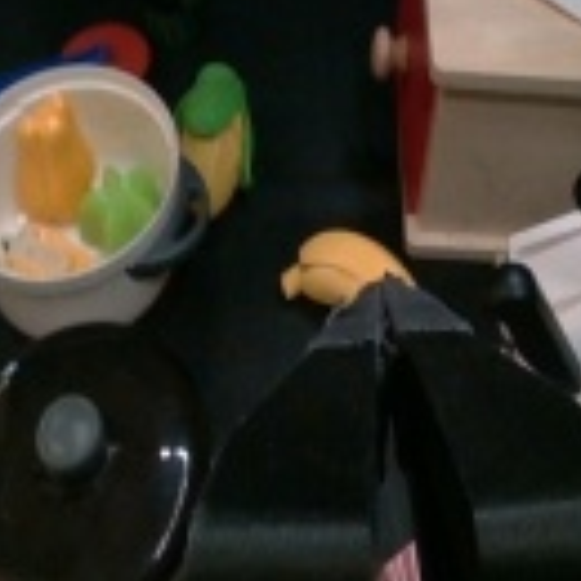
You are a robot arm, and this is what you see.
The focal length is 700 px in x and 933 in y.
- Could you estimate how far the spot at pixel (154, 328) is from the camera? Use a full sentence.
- The distance from the camera to the spot at pixel (154, 328) comes out to 0.379 m.
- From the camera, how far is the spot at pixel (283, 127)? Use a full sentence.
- Looking through the camera, the spot at pixel (283, 127) is about 0.455 m away.
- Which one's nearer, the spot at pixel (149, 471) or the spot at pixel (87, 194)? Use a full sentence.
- Looking at the spot at pixel (149, 471) and the spot at pixel (87, 194), the camera sits closer to the spot at pixel (149, 471).
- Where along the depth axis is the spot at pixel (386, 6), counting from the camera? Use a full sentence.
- Seen from the camera, the spot at pixel (386, 6) lies at a depth of 0.524 m.
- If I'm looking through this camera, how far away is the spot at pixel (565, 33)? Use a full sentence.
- Seen from the camera, the spot at pixel (565, 33) lies at a depth of 0.332 m.
